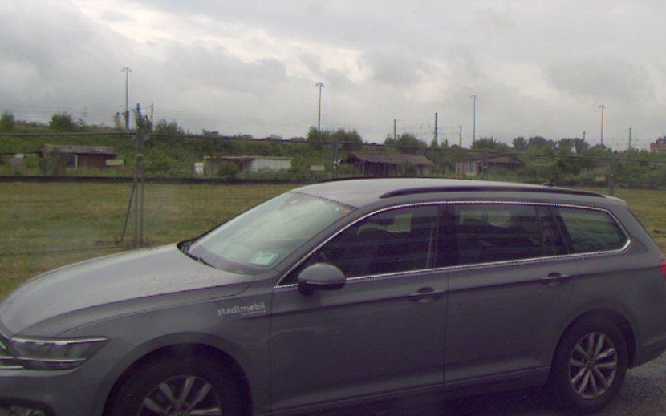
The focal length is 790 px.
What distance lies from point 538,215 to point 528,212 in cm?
7

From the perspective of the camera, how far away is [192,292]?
13.9 feet

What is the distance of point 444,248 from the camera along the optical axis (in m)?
4.76

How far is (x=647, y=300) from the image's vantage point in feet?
18.2

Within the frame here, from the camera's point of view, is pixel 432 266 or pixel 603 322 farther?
pixel 603 322

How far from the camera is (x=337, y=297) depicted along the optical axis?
4.43 m

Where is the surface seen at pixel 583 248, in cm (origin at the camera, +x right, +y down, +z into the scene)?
(173, 27, 528)

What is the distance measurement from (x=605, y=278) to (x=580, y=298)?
10.6 inches

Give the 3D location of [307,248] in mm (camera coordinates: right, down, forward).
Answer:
(-128, 220, 4501)

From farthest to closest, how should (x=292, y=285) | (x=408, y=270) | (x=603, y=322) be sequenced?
(x=603, y=322) > (x=408, y=270) > (x=292, y=285)

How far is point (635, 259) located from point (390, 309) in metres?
2.06

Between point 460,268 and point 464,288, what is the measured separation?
0.12 meters

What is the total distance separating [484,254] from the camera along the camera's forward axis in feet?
16.2

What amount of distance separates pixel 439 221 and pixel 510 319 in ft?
2.67

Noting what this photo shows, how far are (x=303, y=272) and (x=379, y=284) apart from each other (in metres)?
0.55

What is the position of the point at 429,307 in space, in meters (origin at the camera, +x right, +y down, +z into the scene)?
(0.59, 0.57, 4.72)

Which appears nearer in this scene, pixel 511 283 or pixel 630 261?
pixel 511 283

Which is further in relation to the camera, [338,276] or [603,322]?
[603,322]

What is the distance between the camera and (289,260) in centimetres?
439

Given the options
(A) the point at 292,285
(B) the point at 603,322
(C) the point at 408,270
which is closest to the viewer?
(A) the point at 292,285

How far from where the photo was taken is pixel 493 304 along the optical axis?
4868 mm

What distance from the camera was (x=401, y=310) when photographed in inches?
182

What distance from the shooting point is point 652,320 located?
18.2ft
